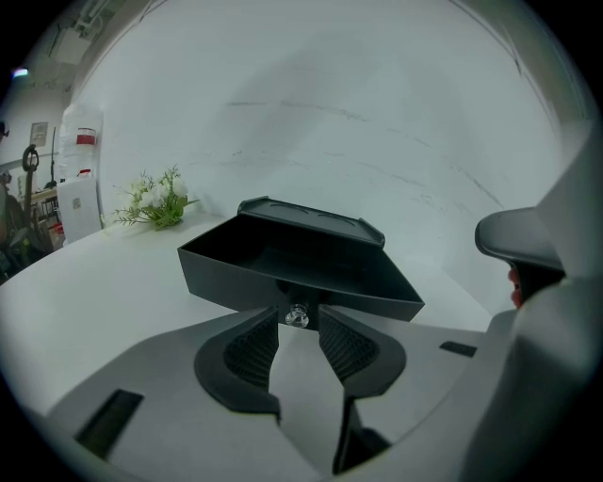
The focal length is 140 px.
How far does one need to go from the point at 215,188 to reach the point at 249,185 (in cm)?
9.9

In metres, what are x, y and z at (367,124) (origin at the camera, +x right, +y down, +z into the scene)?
(0.148, -0.254, 0.244)

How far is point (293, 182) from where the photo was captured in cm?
30.7

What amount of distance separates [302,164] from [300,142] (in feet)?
0.161

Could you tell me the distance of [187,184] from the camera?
0.328 m

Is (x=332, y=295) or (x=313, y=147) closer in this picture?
(x=332, y=295)

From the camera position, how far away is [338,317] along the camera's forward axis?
0.078 metres

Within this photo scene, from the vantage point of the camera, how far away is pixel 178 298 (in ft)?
0.414

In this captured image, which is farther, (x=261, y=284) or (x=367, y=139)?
(x=367, y=139)

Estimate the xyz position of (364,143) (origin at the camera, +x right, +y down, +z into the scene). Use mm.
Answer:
(139, -212, 261)

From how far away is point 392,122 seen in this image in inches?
9.19

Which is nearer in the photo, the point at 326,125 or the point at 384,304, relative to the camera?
the point at 384,304

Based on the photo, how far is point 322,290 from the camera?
107 mm

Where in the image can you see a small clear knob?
[296,316]

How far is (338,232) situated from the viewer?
0.192 meters

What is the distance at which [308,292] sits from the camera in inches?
4.21

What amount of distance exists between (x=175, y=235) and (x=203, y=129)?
0.284m

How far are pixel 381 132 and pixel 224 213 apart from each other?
42.7 centimetres
